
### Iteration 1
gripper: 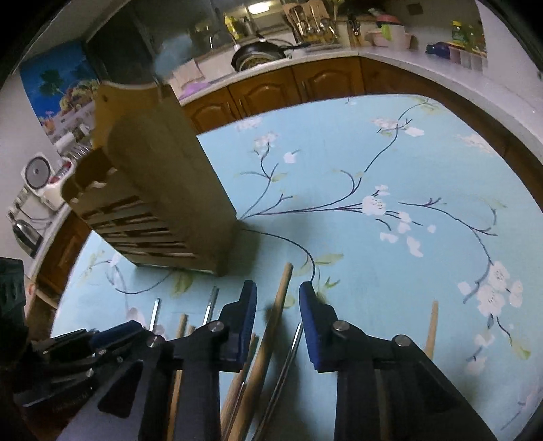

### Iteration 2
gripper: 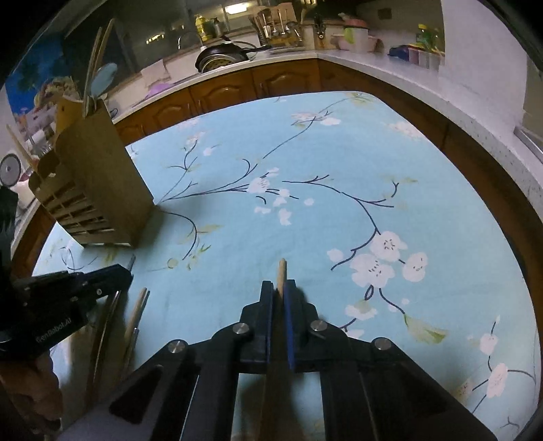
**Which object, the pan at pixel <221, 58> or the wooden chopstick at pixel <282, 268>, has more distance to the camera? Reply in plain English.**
That's the pan.

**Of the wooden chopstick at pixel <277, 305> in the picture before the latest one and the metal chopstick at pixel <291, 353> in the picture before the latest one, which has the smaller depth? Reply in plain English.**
Should be the metal chopstick.

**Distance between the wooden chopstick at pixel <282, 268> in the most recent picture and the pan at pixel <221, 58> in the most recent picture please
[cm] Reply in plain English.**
Roughly 123.9 cm in a straight line.

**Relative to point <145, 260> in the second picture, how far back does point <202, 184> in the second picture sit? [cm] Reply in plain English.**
Around 5.1 cm, I think.

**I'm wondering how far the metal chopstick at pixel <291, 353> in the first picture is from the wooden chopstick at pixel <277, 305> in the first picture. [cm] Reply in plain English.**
They're about 3.5 cm apart.

